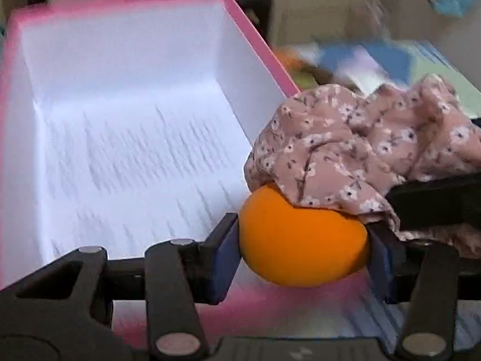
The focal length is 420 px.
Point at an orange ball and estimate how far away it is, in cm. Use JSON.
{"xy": [301, 242], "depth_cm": 13.3}
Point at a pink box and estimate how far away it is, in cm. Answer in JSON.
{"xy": [125, 115], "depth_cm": 39.2}
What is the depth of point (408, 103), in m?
0.154
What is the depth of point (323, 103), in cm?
16.5
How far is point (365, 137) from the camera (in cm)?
15.7
